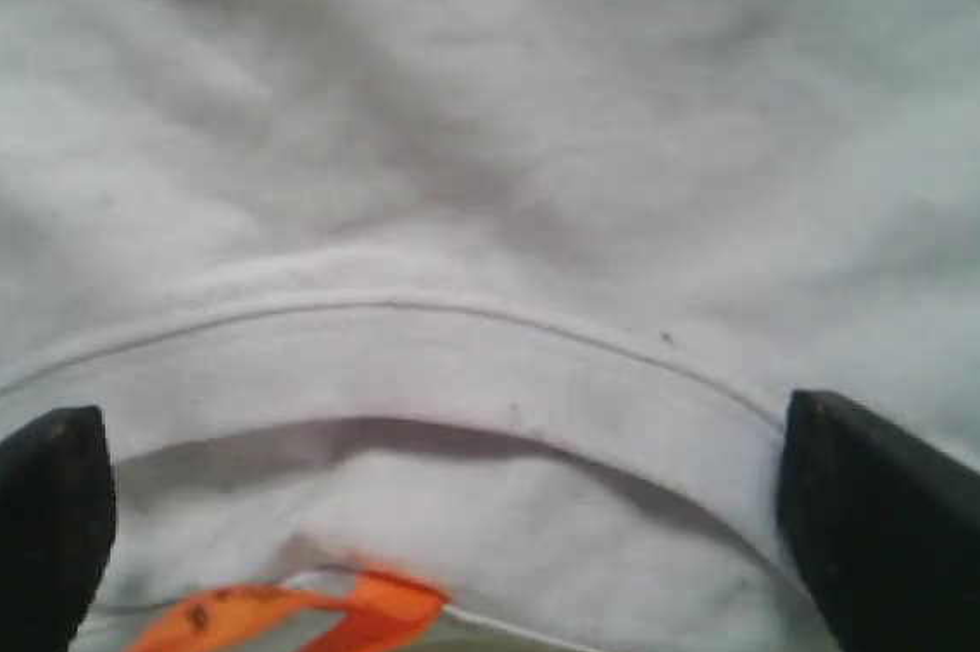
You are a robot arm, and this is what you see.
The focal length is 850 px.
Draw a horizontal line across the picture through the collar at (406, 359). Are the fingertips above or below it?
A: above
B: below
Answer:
B: below
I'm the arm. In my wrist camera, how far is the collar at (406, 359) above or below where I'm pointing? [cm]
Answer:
up: 0.5 cm
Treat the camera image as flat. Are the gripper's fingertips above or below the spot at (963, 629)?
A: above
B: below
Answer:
A: above
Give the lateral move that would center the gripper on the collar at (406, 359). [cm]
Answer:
left: 0.6 cm
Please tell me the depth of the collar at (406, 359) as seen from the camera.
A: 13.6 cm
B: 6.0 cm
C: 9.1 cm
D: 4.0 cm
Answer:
A: 13.6 cm
